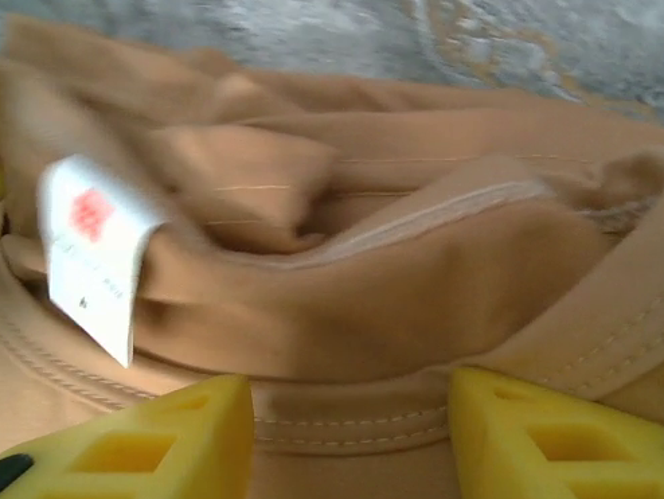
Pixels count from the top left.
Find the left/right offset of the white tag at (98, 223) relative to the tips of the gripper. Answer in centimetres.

4.3 centimetres left, approximately.

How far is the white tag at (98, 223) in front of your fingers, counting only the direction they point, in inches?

It's 0.4 inches.

